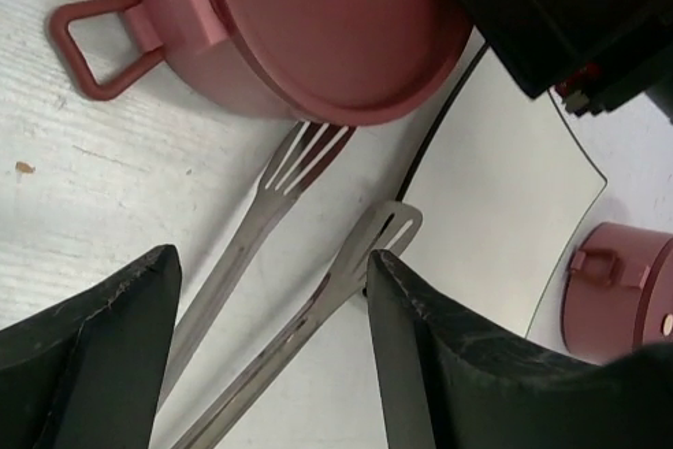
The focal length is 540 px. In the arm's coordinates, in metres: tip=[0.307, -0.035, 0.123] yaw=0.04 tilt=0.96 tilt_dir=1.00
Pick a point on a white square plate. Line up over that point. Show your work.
White square plate: at (506, 196)
Going straight down, the gripper lands at: (119, 208)
Error right in the image: about 0.296 m
Error up in the image: about -0.019 m (as if seen from straight overhead; perspective puts the point's pixel above the landing spot)
Image right, in the arm's axes = (cos(yaw), sin(yaw)) = (cos(0.04), sin(0.04)) = (0.999, 0.040)
Image up, in the arm's axes = (-sin(yaw), cos(yaw)) = (-0.040, 0.999)
Move = error right * image right + error up * image up = 0.296 * (0.999, 0.040) + (-0.019) * (-0.040, 0.999) = (0.296, -0.007) m
Goal = tip + move = (0.307, -0.035) + (0.296, -0.007) = (0.603, -0.042) m
Length of the move = sqrt(0.296^2 + (-0.007)^2) = 0.296 m
Lined up before the move (within 0.02 m)? 0.296 >= 0.02, so no
